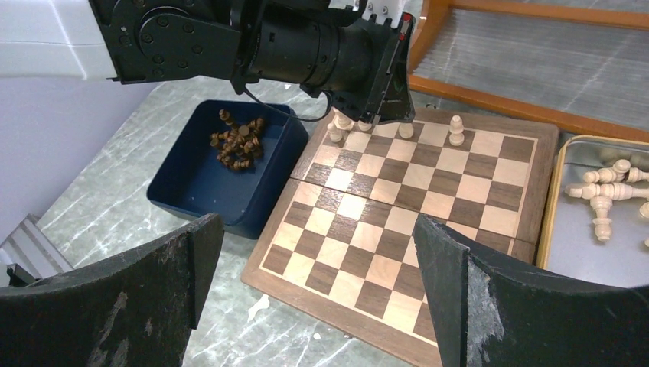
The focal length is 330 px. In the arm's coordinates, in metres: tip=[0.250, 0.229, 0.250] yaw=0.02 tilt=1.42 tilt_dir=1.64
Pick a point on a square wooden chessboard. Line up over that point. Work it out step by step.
Square wooden chessboard: at (332, 263)
Where the gripper would land: (393, 309)
Gap right in the image: about -0.063 m
Gap up in the image: about 0.052 m
Image right, in the arm's axes = (cos(yaw), sin(yaw)) = (cos(0.02), sin(0.02)) = (1.000, 0.020)
Image up, in the arm's axes = (-sin(yaw), cos(yaw)) = (-0.020, 1.000)
Move = gap right * image right + gap up * image up = -0.063 * (1.000, 0.020) + 0.052 * (-0.020, 1.000) = (-0.064, 0.051) m
Goal = tip + move = (0.250, 0.229) + (-0.064, 0.051) = (0.186, 0.280) m
Length of the move = sqrt((-0.064)^2 + 0.051^2) = 0.082 m
Lined up before the move (within 0.02 m)? 0.082 >= 0.02, so no
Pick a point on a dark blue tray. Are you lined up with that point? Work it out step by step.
Dark blue tray: at (197, 189)
Where the gripper would land: (393, 309)
Gap right in the image: about -0.296 m
Gap up in the image: about 0.199 m
Image right, in the arm's axes = (cos(yaw), sin(yaw)) = (cos(0.02), sin(0.02)) = (1.000, 0.020)
Image up, in the arm's axes = (-sin(yaw), cos(yaw)) = (-0.020, 1.000)
Move = gap right * image right + gap up * image up = -0.296 * (1.000, 0.020) + 0.199 * (-0.020, 1.000) = (-0.300, 0.193) m
Goal = tip + move = (0.250, 0.229) + (-0.300, 0.193) = (-0.050, 0.422) m
Length of the move = sqrt((-0.300)^2 + 0.193^2) = 0.357 m
Lined up (within 0.02 m)? 0.357 >= 0.02, so no
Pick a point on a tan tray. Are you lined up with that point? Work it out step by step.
Tan tray: at (609, 263)
Where the gripper would land: (393, 309)
Gap right in the image: about 0.203 m
Gap up in the image: about 0.034 m
Image right, in the arm's axes = (cos(yaw), sin(yaw)) = (cos(0.02), sin(0.02)) = (1.000, 0.020)
Image up, in the arm's axes = (-sin(yaw), cos(yaw)) = (-0.020, 1.000)
Move = gap right * image right + gap up * image up = 0.203 * (1.000, 0.020) + 0.034 * (-0.020, 1.000) = (0.202, 0.038) m
Goal = tip + move = (0.250, 0.229) + (0.202, 0.038) = (0.452, 0.267) m
Length of the move = sqrt(0.202^2 + 0.038^2) = 0.206 m
Lined up (within 0.02 m)? 0.206 >= 0.02, so no
